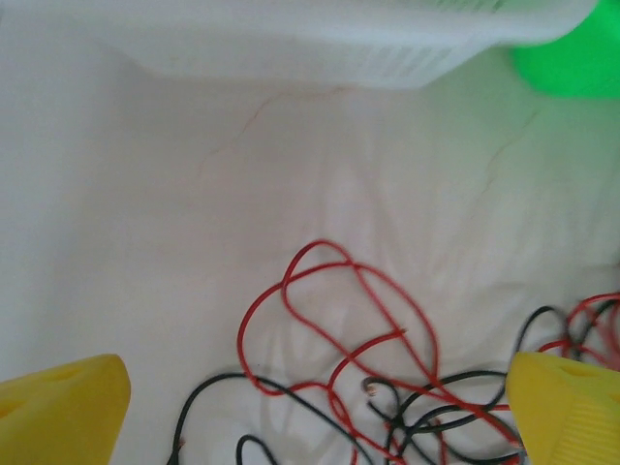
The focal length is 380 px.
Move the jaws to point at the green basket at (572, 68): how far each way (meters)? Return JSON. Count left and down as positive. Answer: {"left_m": -0.153, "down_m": -0.063}
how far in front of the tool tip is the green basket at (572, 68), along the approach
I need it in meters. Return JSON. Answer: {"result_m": 0.177}
